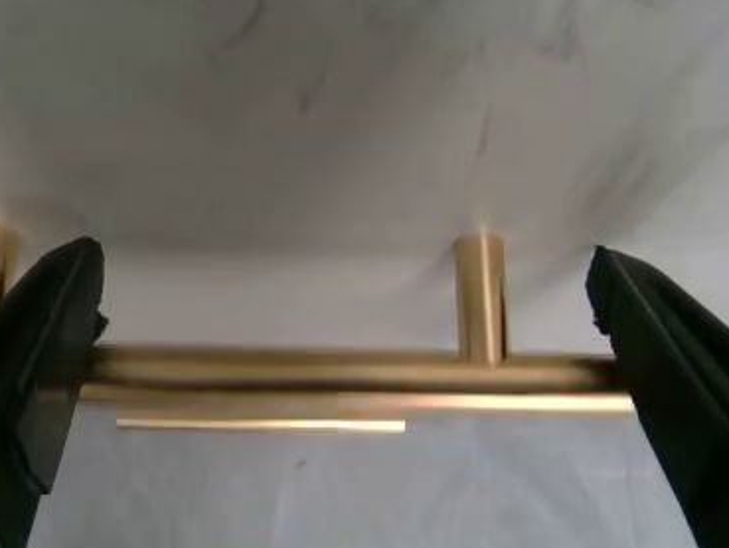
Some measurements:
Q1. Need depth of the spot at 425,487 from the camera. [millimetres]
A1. 516

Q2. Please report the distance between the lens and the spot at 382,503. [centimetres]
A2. 50.8

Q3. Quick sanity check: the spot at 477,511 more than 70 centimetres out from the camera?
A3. No

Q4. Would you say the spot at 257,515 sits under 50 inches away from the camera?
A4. Yes

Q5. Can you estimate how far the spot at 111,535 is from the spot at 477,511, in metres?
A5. 0.287

